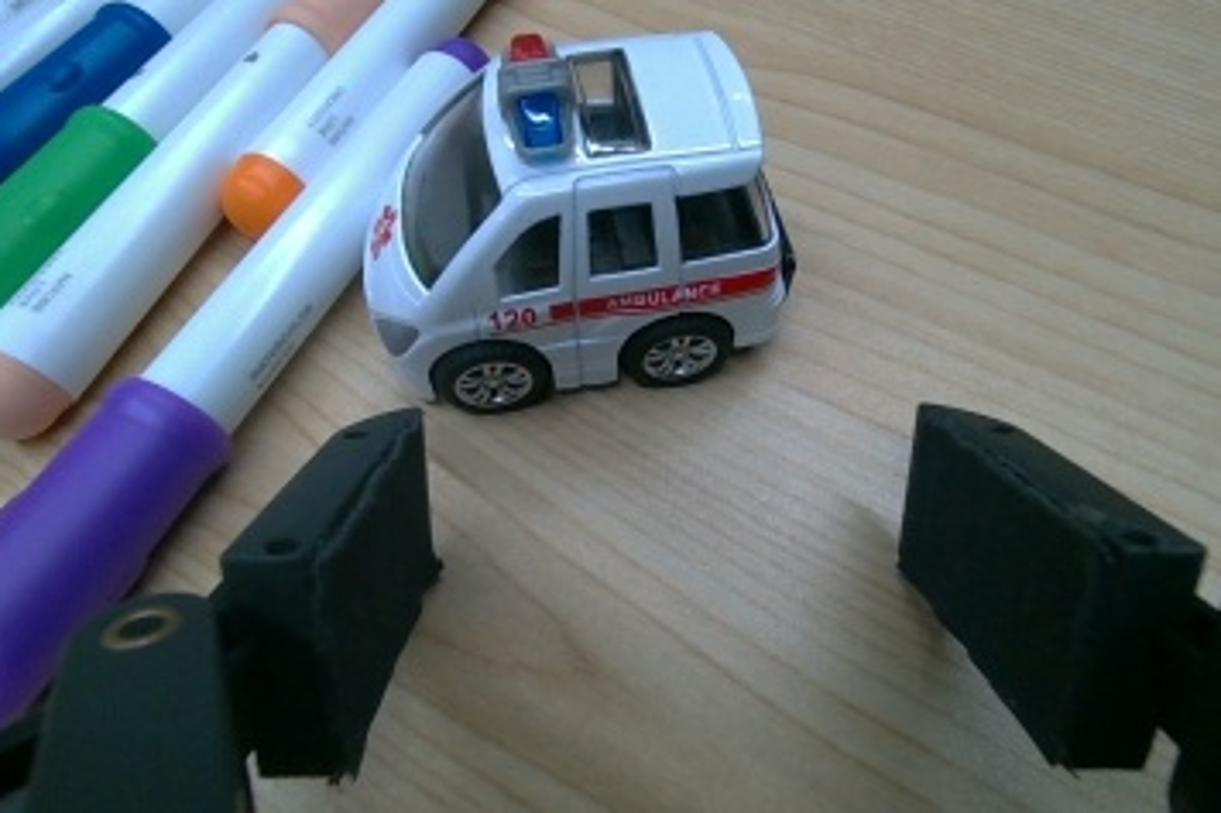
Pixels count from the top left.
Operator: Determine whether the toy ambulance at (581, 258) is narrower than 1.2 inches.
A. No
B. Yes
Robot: A. No
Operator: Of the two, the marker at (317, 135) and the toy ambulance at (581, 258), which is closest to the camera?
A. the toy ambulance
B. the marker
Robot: A. the toy ambulance
